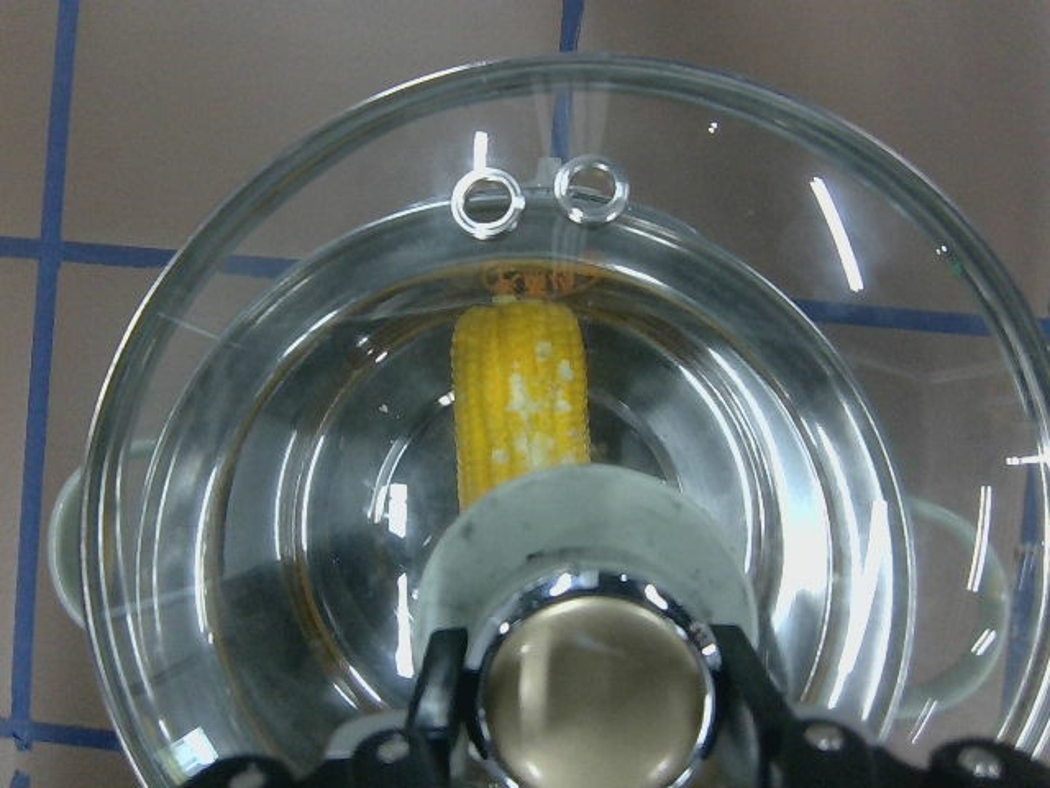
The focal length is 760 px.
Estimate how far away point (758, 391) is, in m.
0.24
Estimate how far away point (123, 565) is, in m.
0.20
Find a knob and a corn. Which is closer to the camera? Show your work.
Knob: pixel (594, 680), depth ≈ 12.8 cm
Corn: pixel (522, 403), depth ≈ 27.0 cm
Compare the depths: 12.8 < 27.0
Closer: knob
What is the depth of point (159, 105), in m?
0.36
